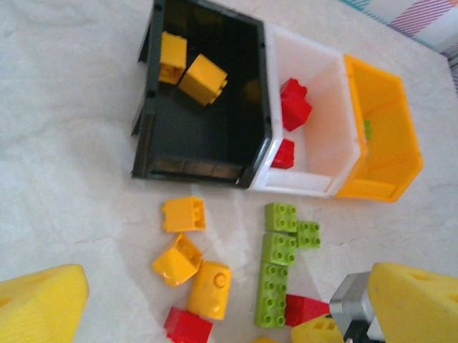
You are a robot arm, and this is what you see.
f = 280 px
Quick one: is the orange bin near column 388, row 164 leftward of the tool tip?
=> No
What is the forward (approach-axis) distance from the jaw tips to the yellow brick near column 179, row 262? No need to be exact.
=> About 119 mm, forward only.
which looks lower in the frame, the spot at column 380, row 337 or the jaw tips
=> In the frame, the spot at column 380, row 337 appears lower than the jaw tips.
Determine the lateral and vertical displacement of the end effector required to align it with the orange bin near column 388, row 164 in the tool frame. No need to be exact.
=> The sideways and vertical offset from the gripper's axis to the orange bin near column 388, row 164 is 238 mm to the right and 95 mm down.
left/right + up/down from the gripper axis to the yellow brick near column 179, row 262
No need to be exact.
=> It's 41 mm to the left and 107 mm down.
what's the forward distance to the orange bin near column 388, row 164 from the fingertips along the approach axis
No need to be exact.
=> 300 mm.
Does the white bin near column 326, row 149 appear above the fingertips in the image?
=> Yes.
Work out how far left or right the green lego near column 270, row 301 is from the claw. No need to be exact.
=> Around 48 mm to the right.
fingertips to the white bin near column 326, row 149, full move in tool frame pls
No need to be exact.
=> The hand-frame displacement from the fingertips to the white bin near column 326, row 149 is 128 mm to the right, 57 mm down and 263 mm forward.
